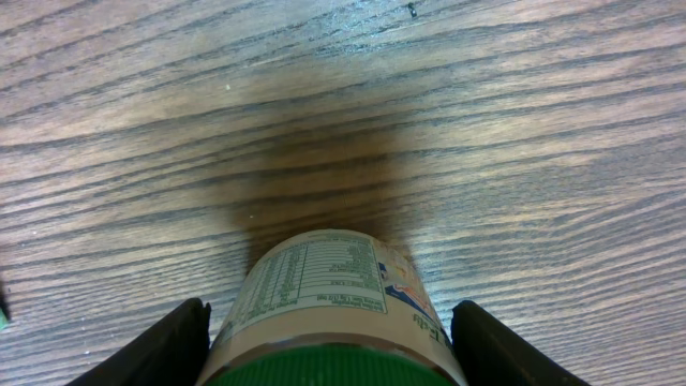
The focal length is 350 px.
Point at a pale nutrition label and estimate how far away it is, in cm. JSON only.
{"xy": [319, 273], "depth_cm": 8.7}
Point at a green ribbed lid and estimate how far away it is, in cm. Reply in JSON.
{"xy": [332, 365], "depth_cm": 6.2}
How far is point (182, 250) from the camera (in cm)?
12.5
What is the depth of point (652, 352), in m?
0.14
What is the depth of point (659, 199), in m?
0.12
